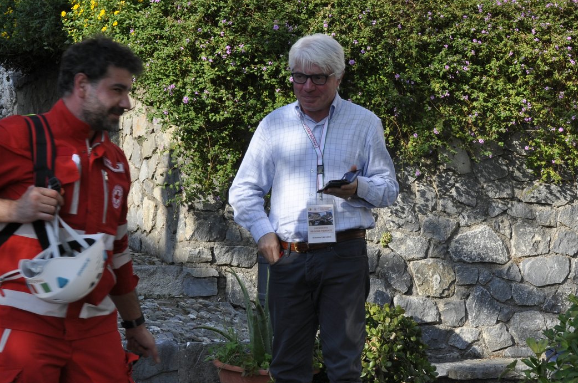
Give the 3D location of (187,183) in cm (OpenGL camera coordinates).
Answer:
(-68, 5, -534)

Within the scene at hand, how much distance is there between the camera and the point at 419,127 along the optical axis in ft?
18.3

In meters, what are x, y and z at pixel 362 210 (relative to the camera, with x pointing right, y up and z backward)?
(0.29, -0.07, -3.17)

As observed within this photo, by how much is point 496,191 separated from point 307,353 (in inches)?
121

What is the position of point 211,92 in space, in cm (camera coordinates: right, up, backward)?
(-51, 65, -516)

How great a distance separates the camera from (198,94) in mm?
5186

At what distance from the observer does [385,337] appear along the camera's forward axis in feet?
13.3

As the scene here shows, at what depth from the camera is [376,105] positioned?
549 centimetres

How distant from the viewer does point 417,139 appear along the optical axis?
5.58 m

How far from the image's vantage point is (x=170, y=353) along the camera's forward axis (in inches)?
172

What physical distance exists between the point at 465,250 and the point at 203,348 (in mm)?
2236

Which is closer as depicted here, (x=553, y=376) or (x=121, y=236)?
(x=121, y=236)

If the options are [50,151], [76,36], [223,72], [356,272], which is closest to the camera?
[50,151]

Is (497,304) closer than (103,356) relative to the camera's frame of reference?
No

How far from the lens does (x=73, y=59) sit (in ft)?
7.33

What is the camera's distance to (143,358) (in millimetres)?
4364

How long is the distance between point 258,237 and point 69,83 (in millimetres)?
1139

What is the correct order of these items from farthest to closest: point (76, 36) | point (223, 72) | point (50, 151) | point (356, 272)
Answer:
point (76, 36) → point (223, 72) → point (356, 272) → point (50, 151)

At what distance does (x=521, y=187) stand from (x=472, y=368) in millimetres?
1453

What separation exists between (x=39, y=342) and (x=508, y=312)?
4386mm

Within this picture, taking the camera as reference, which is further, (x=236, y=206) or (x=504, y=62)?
(x=504, y=62)

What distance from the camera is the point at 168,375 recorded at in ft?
14.4

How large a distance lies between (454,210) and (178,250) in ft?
6.57
